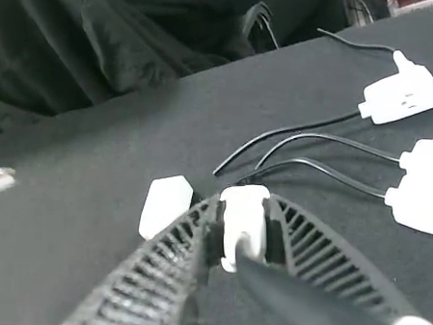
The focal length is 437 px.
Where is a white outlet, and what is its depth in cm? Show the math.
Pixel: (400, 95)
Endpoints: (378, 125), (425, 66)
Apparent size = sqrt((425 - 378)^2 + (125 - 66)^2) = 75 px
Actual size ≈ 5.2 cm
Distance from the camera = focal length * actual size / apparent size = 437 * 5.2 / 75 = 30.3 cm
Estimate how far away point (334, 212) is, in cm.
28.7
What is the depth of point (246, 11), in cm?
60.6
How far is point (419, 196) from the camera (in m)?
0.247
